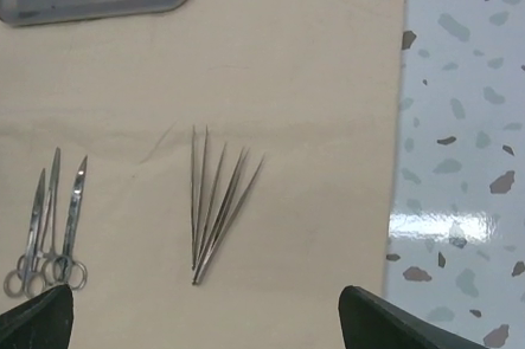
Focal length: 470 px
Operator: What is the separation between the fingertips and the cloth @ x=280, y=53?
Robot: The straight-line distance between the gripper tips and the cloth is 33.9 cm.
